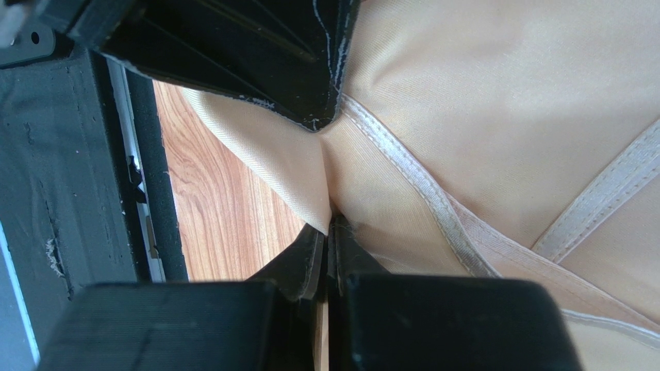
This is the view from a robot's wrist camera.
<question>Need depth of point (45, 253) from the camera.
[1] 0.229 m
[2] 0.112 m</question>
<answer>1</answer>
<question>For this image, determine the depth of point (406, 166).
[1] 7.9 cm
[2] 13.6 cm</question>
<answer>2</answer>
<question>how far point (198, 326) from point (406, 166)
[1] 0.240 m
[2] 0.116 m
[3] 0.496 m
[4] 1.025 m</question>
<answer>2</answer>
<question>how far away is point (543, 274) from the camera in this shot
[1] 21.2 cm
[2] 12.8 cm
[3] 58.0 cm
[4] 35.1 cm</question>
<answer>2</answer>
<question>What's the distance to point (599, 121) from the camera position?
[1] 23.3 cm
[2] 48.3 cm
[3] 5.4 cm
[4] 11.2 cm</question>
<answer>4</answer>
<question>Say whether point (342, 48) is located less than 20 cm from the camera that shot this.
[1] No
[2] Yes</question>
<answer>2</answer>
